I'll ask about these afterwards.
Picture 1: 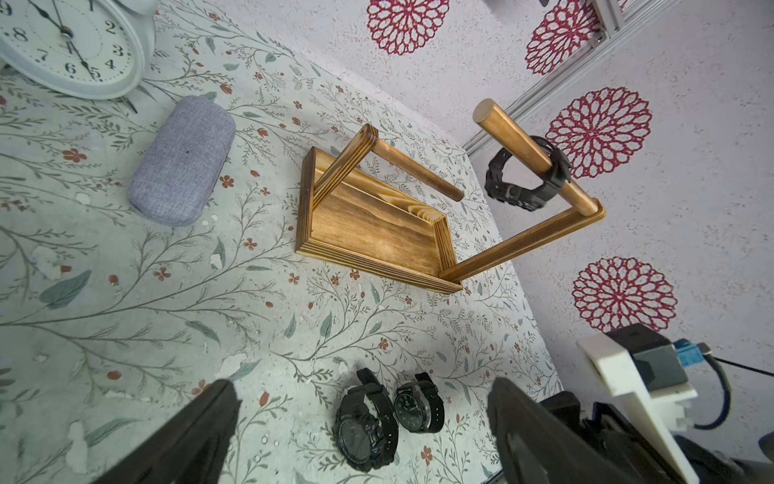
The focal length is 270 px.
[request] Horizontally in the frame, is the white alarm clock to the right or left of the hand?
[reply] Left
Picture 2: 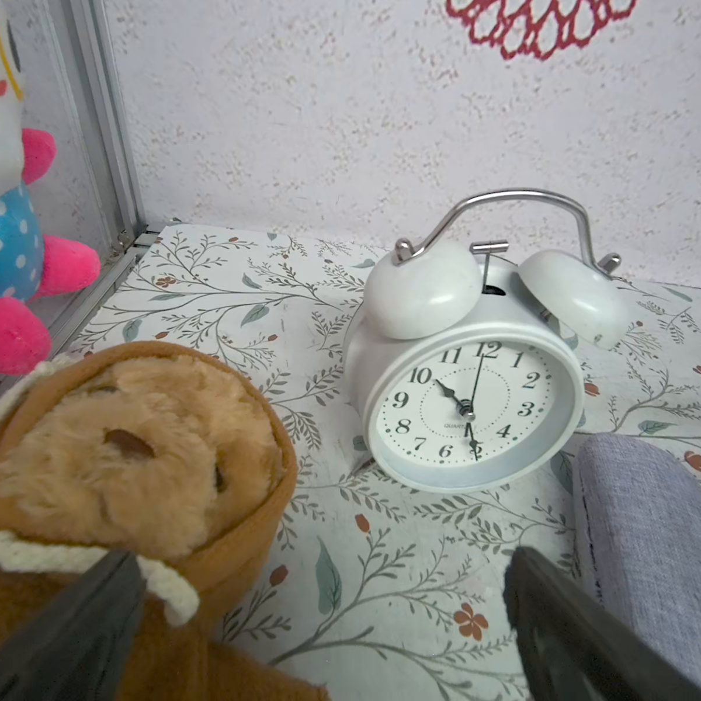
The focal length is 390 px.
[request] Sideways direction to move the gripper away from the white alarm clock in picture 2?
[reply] Left
